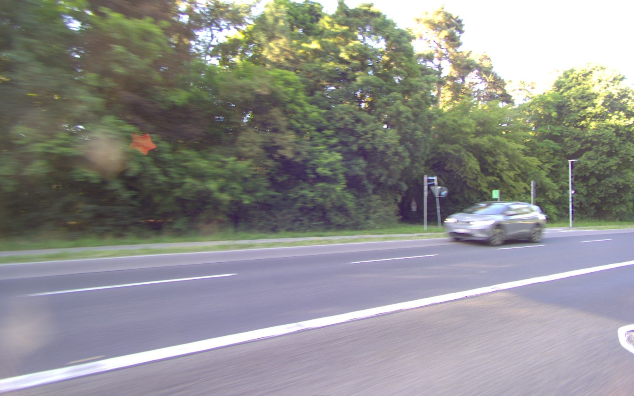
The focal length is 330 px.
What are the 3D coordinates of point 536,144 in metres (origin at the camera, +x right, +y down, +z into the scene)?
(21.09, -5.21, 31.55)

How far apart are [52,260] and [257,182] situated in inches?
370

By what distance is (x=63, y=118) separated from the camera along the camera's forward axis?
10.6 meters

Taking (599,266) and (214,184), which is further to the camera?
(214,184)

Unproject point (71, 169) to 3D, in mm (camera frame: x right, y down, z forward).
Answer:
(-9897, -1198, 12976)

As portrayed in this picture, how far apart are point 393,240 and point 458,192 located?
21.8 m

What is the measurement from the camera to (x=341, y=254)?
8658 mm

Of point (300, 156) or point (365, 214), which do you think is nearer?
point (300, 156)

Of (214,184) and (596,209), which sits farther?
(596,209)

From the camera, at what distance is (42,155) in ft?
34.8

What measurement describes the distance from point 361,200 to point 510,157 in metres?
16.6

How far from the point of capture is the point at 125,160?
37.5ft

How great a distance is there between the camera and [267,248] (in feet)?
31.1

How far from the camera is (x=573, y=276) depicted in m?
6.73

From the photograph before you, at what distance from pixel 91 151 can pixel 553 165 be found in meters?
37.7

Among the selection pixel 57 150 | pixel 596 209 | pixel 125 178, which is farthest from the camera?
pixel 596 209

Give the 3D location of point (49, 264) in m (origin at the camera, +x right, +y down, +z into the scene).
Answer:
(-5.66, 1.29, 6.82)

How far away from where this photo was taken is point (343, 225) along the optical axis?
60.7 ft

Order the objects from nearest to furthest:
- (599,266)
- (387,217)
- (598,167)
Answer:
(599,266) < (387,217) < (598,167)

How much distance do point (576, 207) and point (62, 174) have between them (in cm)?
4273

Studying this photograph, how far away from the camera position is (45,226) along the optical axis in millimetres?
12015

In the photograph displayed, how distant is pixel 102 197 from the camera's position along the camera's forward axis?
13.1 metres

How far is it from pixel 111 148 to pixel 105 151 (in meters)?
0.30
